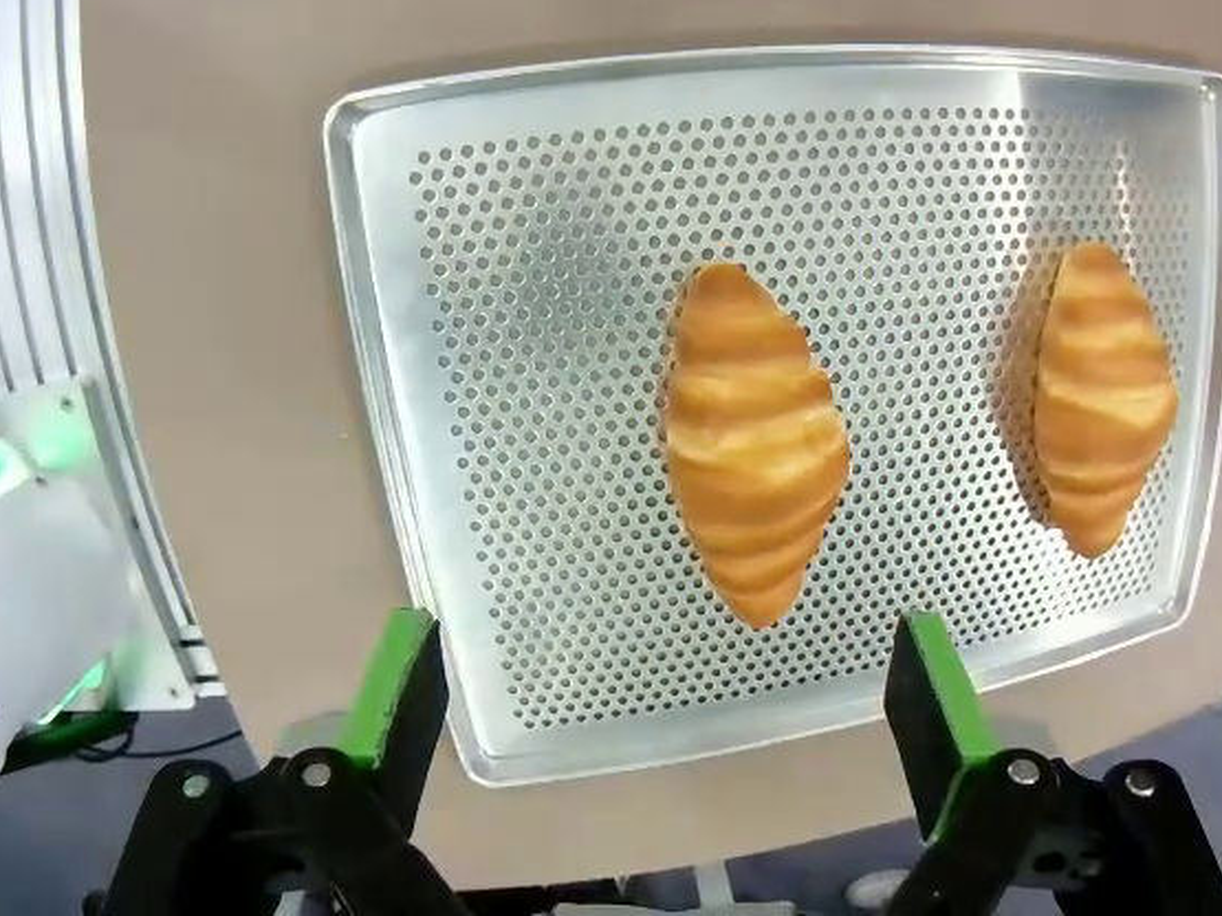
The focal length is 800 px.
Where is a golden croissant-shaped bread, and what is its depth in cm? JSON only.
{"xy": [756, 430], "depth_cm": 27.5}
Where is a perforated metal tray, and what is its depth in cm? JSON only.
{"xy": [525, 212], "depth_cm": 28.6}
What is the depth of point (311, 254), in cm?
27.9
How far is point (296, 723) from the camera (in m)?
0.336
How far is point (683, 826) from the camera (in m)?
0.387
